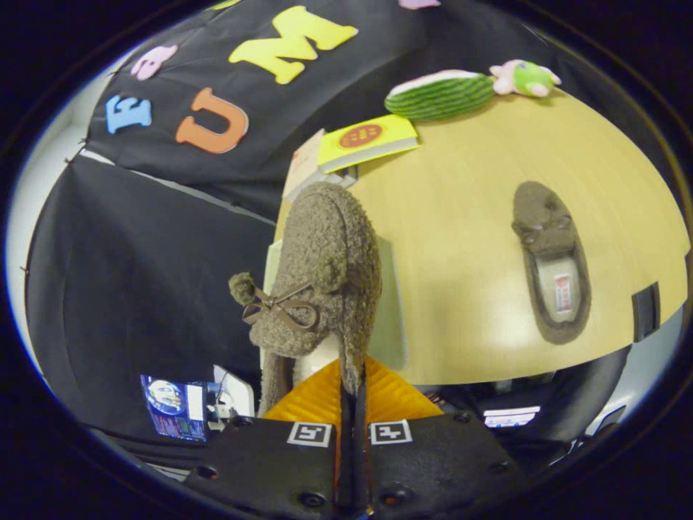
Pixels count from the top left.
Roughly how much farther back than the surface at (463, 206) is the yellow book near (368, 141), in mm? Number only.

173

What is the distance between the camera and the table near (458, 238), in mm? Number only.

359

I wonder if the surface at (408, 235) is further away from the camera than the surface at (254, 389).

No

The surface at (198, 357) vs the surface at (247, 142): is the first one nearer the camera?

No

